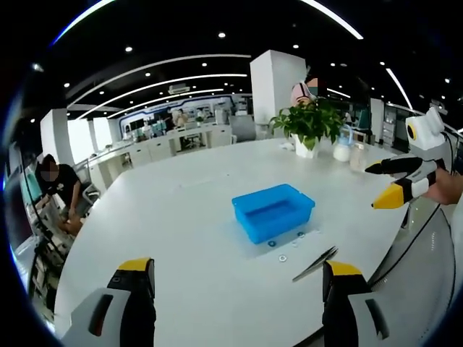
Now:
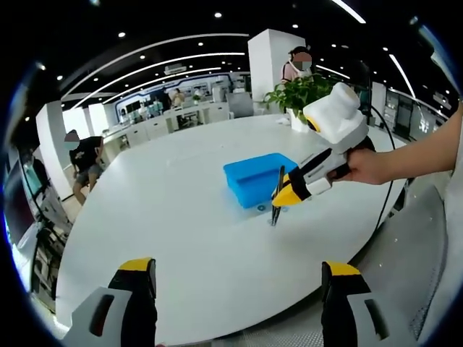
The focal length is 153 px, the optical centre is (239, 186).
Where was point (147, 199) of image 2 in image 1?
[151, 227]
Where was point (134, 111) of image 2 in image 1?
[138, 129]
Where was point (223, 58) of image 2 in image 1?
[226, 79]
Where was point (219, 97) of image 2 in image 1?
[222, 120]
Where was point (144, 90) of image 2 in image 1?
[148, 108]
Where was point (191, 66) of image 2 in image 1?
[194, 86]
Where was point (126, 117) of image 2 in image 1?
[130, 134]
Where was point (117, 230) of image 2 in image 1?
[119, 258]
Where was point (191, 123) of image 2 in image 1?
[193, 145]
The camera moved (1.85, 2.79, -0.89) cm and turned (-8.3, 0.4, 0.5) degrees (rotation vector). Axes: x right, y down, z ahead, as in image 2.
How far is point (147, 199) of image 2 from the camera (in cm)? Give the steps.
In image 1: (151, 227)
Lens distortion: too large to triangulate
Estimated depth ≈ 38.9 cm
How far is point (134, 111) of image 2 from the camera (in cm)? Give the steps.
In image 1: (138, 129)
Lens distortion: too large to triangulate
Estimated depth ≈ 366.2 cm
